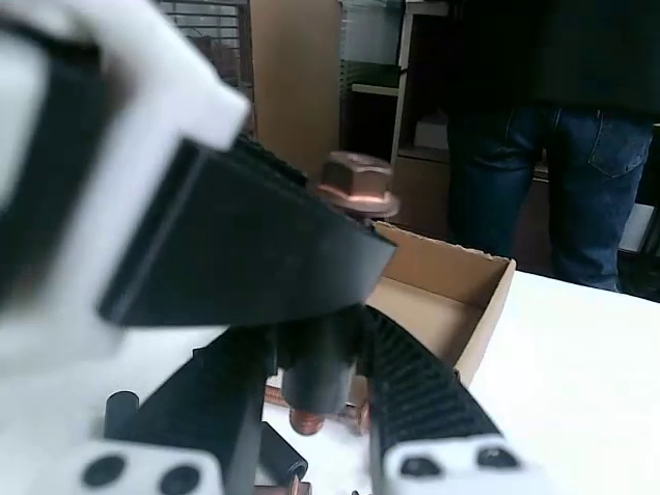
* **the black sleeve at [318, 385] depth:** 5.1 in.
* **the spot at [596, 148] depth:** 29.4 in.
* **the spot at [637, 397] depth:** 12.2 in.
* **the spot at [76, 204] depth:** 2.4 in.
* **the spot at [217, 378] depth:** 3.9 in.
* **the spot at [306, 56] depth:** 44.9 in.
